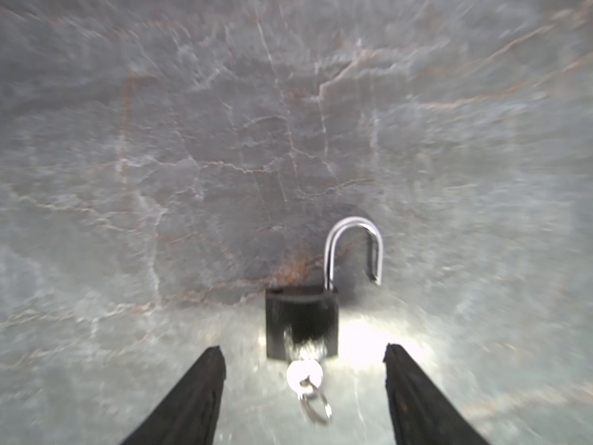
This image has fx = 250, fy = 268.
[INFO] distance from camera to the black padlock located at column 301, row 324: 4.2 inches
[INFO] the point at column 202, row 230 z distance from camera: 4.5 inches
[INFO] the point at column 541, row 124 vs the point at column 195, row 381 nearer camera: the point at column 195, row 381
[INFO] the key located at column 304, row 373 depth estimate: 4.7 inches
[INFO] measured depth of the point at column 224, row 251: 4.5 inches
